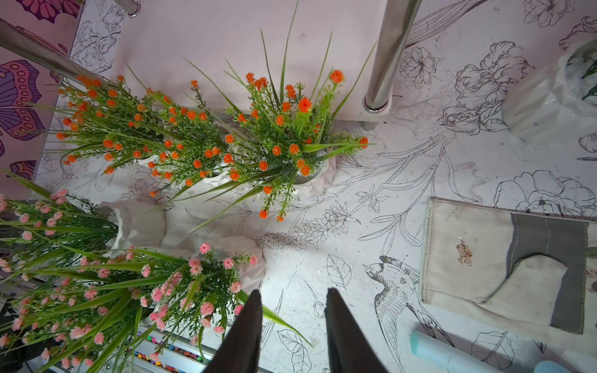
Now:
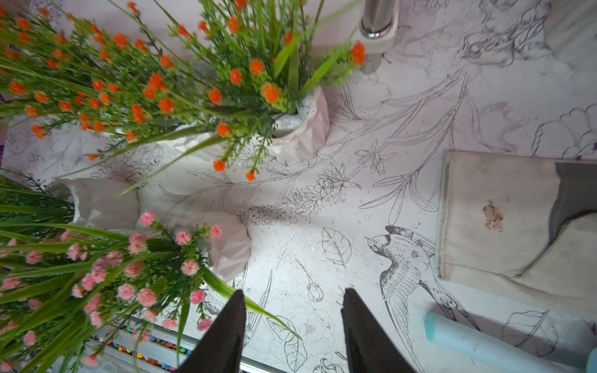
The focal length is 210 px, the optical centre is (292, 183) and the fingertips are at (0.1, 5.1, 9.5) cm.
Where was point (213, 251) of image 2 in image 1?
[240, 272]
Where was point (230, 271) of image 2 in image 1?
[251, 289]
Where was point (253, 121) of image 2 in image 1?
[286, 180]
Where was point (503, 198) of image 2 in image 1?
[472, 239]
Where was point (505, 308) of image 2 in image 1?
[473, 329]
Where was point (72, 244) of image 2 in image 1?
[143, 265]
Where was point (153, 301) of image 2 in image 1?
[211, 311]
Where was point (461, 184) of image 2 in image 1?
[440, 226]
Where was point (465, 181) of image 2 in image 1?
[443, 223]
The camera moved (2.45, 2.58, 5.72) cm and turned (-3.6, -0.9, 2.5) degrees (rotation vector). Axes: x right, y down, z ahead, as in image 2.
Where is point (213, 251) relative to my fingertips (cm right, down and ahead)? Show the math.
Match in image 1: (240, 272)
Lens distortion: small
Corrected for the turn = (240, 272) rotated by (3.6, 0.9, -2.5) degrees = (248, 259)
Shift in x = 248 - 213 = 35 px
Pixels from centre = 248 - 292 = -44 px
Depth = (focal length × move right - pixels from centre × move ahead) / shift = (210 × 2.45 - (-44) × 5.72) / 35 = (514.5 - (-251.68)) / 35 = 766.18 / 35 = 21.9 cm
Right of the camera ≈ -8.2 cm
Down from the camera ≈ 6.7 cm
Offset = (right, down, depth) - fingertips = (-8.2, 6.7, 21.9) - (0.1, 5.1, 9.5) = (-8.3, 1.6, 12.4) cm
Would closing now pinch that exact spot? no
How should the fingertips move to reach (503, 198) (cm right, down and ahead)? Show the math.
Match in image 1: (472, 239)
Lens distortion: small
Corrected for the turn = (472, 239) rotated by (3.6, 0.9, -2.5) degrees = (477, 218)
Shift in x = 477 - 503 = -26 px
Pixels from centre = 477 - 292 = 185 px
Depth = (focal length × move right - pixels from centre × move ahead) / shift = (210 × 2.45 - 185 × 5.72) / (-26) = (514.5 - 1058.2) / (-26) = -543.7 / (-26) = 20.9 cm
Right of the camera = (x - centre x) × depth / focal length = (503 - 292) × 20.9 / 210 = 21.0 cm
Down from the camera = (y - centre y) × depth / focal length = (198 - 183) × 20.9 / 210 = 1.5 cm
Offset = (right, down, depth) - fingertips = (21.0, 1.5, 20.9) - (0.1, 5.1, 9.5) = (20.9, -3.6, 11.4) cm
Would closing now pinch that exact spot? no
